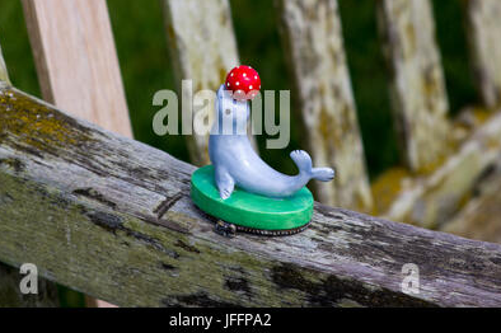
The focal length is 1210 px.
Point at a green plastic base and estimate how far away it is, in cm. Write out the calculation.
Pixel: (251, 205)
Edges: (192, 192), (309, 217)
Apparent span = sqrt((309 - 192)**2 + (217 - 192)**2) = 120 px
True span ~ 5.7 cm
Depth = focal length * true span / apparent span = 1210 * 5.7 / 120 = 57.5 cm
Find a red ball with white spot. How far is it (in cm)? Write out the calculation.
Pixel: (243, 83)
Edges: (232, 69), (254, 95)
Apparent span = sqrt((254 - 232)**2 + (95 - 69)**2) = 34 px
True span ~ 1.7 cm
Depth = focal length * true span / apparent span = 1210 * 1.7 / 34 = 60.5 cm
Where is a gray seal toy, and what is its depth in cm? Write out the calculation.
Pixel: (247, 159)
Edges: (212, 126), (296, 191)
Apparent span = sqrt((296 - 212)**2 + (191 - 126)**2) = 106 px
True span ~ 5.1 cm
Depth = focal length * true span / apparent span = 1210 * 5.1 / 106 = 58.2 cm
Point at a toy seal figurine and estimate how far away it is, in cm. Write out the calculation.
Pixel: (249, 173)
Edges: (219, 88), (274, 234)
Apparent span = sqrt((274 - 219)**2 + (234 - 88)**2) = 156 px
True span ~ 7.6 cm
Depth = focal length * true span / apparent span = 1210 * 7.6 / 156 = 58.9 cm
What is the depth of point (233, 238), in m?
0.57
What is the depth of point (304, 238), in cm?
56.9
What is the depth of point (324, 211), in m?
0.59
